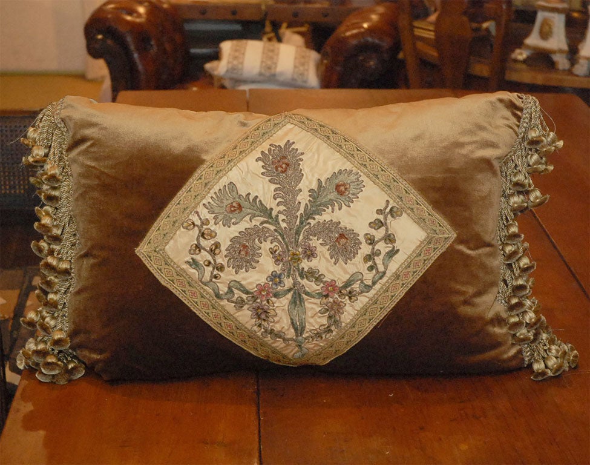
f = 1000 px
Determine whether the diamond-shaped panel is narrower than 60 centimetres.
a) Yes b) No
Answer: a
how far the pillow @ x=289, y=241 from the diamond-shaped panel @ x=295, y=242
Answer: 0.7 centimetres
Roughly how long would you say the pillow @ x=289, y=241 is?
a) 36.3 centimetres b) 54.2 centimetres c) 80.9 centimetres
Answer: b
